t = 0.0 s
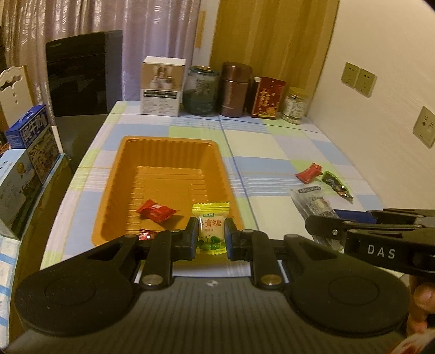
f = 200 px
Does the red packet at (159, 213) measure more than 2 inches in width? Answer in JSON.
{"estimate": false}
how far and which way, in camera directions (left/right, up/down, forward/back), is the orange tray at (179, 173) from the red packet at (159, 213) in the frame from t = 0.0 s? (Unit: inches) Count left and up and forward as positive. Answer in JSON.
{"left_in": -0.5, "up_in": 2.5, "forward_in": 5.0}
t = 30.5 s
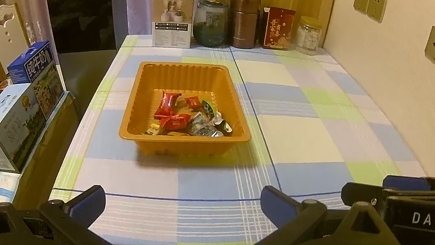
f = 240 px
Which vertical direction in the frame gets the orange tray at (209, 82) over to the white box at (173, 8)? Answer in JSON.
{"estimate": "up"}
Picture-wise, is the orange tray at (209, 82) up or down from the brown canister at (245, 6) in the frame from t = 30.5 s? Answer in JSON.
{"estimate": "down"}
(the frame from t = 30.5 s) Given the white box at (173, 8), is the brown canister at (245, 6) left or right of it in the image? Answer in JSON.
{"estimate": "right"}
